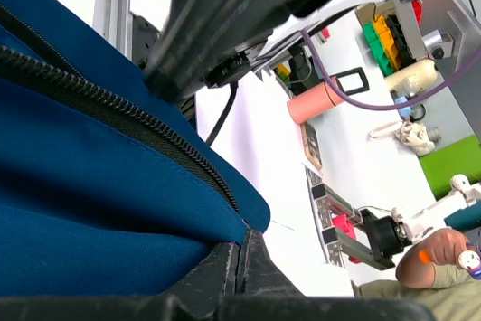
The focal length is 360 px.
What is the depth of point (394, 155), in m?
2.125
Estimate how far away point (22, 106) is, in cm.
9.8
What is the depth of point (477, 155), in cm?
207.7
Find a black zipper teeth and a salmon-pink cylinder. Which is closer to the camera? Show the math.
Black zipper teeth: at (20, 67), depth ≈ 9.0 cm
Salmon-pink cylinder: at (319, 99), depth ≈ 84.6 cm
Comparison: 9.0 < 84.6
Answer: black zipper teeth
